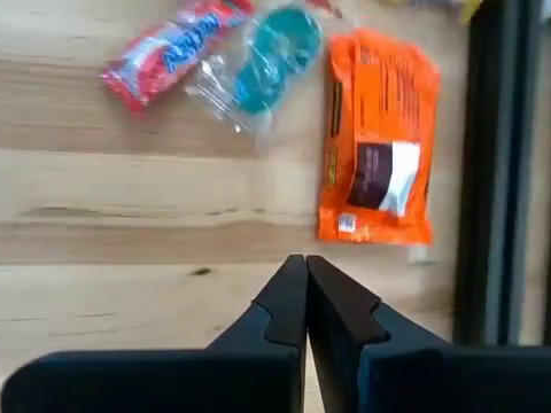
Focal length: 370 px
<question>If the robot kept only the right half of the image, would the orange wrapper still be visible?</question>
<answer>yes</answer>
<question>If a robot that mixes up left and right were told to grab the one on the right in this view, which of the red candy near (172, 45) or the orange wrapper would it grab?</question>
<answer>the red candy</answer>
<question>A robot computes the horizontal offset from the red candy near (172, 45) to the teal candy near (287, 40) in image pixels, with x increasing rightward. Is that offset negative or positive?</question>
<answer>positive</answer>
